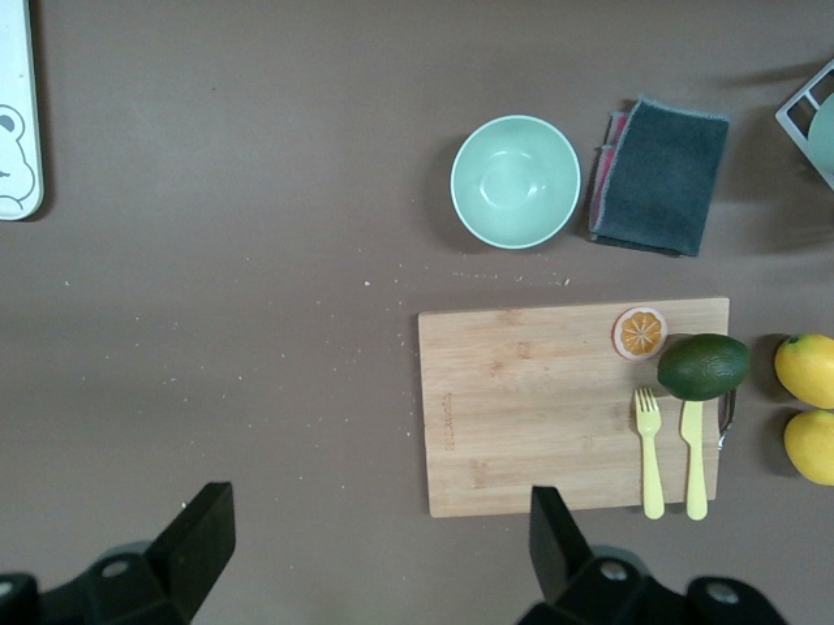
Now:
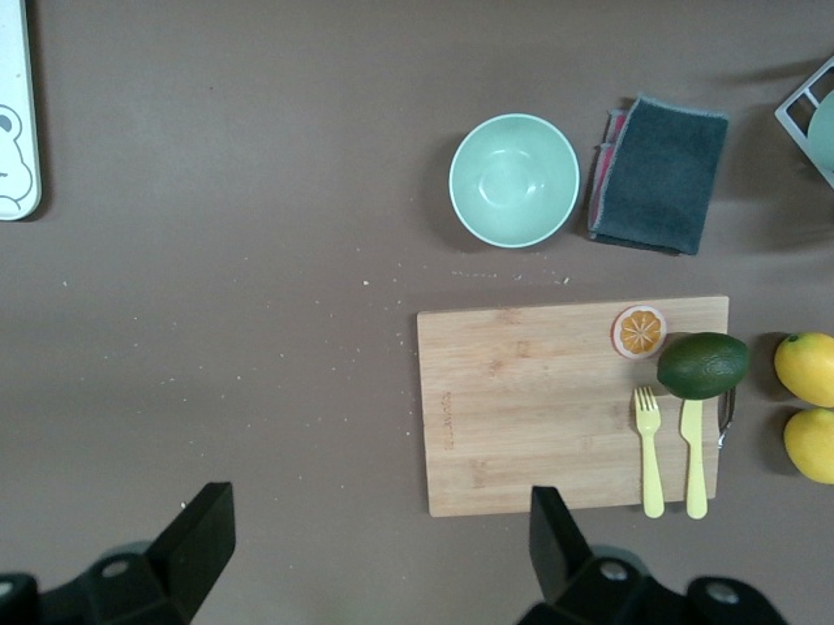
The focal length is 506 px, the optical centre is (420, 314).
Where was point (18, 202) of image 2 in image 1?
[21, 202]
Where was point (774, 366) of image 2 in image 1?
[774, 367]
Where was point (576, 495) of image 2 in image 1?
[577, 496]
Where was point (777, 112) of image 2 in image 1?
[777, 114]
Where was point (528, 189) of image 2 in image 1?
[529, 190]
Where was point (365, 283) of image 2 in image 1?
[366, 283]
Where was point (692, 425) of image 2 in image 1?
[693, 426]
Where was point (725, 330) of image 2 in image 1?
[725, 331]
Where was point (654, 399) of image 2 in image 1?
[655, 400]
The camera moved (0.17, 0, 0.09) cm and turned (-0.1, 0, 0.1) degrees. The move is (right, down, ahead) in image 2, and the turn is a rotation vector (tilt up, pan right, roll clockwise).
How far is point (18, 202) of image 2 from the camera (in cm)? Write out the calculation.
Match in image 1: (21, 202)
Lens distortion: small
Without the rotation = (21, 202) rotated by (0.1, 0, -0.1) degrees = (21, 202)
Parallax in x = 21 - 18 = 3 px, too small to triangulate
Estimated depth ≈ 51.1 cm
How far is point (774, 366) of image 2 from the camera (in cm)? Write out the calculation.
Match in image 1: (774, 367)
Lens distortion: small
Without the rotation = (774, 367) rotated by (0.1, 0, -0.1) degrees = (774, 365)
Parallax in y = 365 - 366 = -1 px, too small to triangulate
Estimated depth ≈ 54.7 cm
